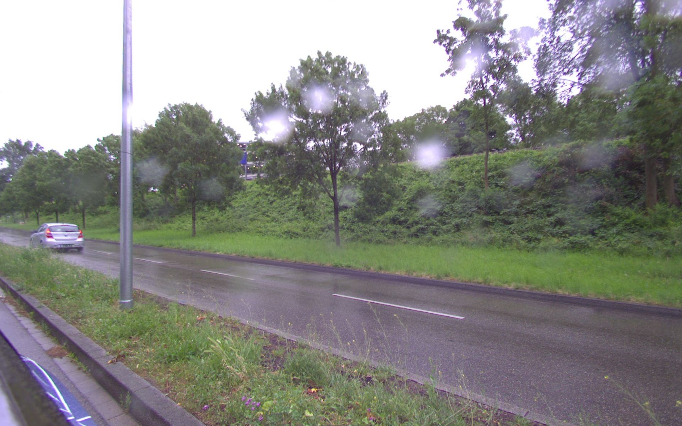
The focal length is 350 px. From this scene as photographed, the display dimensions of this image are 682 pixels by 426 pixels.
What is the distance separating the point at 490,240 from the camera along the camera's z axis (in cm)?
1534

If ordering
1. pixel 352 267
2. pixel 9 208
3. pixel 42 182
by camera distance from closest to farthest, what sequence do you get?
pixel 352 267 < pixel 42 182 < pixel 9 208

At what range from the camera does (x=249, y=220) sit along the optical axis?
30.8m

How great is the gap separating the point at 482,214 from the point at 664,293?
11018 mm

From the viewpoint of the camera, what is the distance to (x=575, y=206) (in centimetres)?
1612

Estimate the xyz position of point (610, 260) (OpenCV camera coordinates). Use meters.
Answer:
(8.97, 1.53, 11.57)

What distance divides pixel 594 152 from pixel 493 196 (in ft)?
18.5

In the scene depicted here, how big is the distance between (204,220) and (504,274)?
33470mm

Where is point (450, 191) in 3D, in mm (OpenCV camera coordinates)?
(7069, -1226, 21867)

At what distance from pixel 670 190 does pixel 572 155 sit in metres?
5.46

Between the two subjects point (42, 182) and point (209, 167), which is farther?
point (42, 182)

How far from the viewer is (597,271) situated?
9735mm

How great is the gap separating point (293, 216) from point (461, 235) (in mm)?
14864

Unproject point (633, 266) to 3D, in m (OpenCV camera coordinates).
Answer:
(8.51, 1.52, 10.15)

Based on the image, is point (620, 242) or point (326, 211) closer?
point (620, 242)

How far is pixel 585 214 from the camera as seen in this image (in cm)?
1534

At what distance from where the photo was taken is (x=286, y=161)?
15.0m

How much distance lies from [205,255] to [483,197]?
569 inches

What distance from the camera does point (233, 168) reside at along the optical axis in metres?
28.6

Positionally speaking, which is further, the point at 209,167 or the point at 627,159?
the point at 209,167

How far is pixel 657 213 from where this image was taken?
1390 cm

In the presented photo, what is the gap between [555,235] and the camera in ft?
48.6

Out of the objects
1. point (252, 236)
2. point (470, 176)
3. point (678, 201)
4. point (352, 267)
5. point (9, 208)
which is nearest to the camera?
point (352, 267)
